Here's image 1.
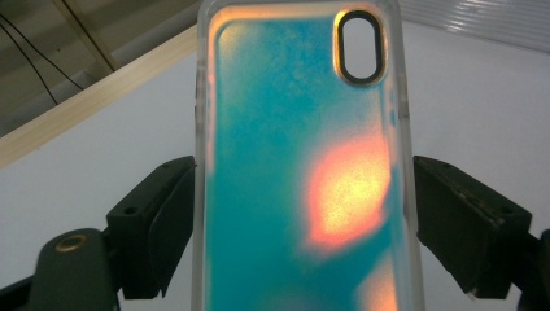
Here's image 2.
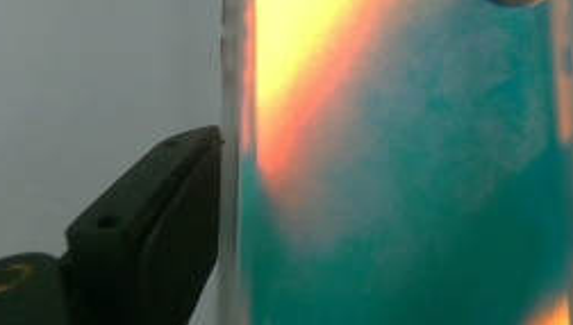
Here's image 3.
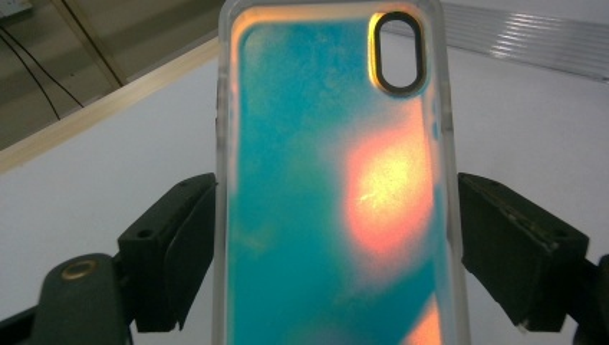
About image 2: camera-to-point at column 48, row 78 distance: 140 mm
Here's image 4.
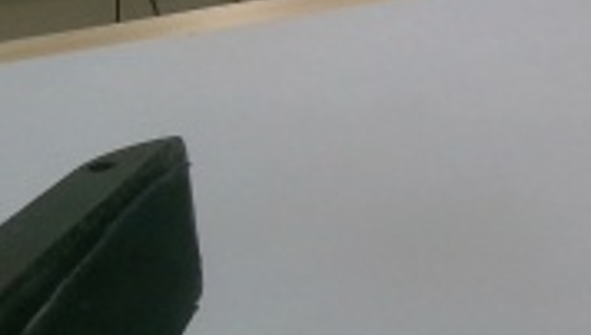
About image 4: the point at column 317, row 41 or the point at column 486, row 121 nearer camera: the point at column 486, row 121
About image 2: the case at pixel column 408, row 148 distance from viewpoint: 82 mm
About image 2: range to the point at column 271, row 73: 87 mm
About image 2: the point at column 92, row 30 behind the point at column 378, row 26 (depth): 56 mm
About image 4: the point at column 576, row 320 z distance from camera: 213 mm
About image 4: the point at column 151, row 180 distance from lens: 88 mm
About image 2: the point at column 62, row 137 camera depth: 136 mm
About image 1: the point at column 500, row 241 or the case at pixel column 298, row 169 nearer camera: the point at column 500, row 241
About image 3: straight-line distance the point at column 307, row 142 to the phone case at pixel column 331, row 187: 14 mm
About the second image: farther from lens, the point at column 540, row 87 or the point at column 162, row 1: the point at column 162, row 1
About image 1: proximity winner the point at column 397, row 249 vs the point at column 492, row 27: the point at column 397, row 249
